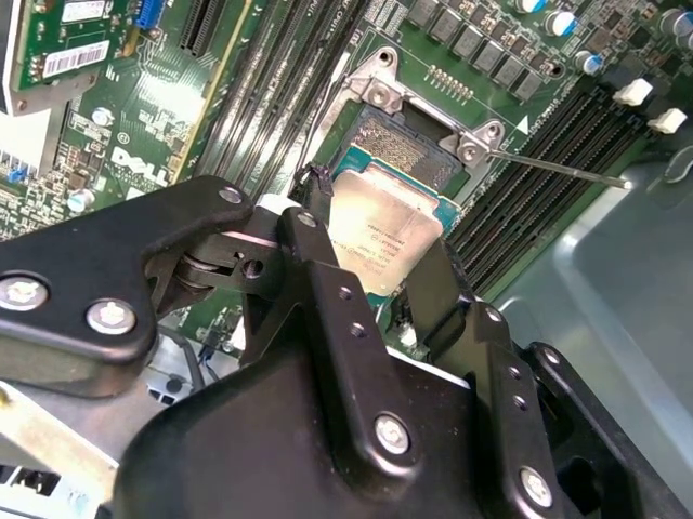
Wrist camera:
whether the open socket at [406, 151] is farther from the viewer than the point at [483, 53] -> Yes.
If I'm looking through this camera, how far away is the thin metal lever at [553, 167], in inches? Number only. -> 6.5
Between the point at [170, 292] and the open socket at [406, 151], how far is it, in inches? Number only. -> 4.9
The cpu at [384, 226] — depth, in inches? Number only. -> 6.0
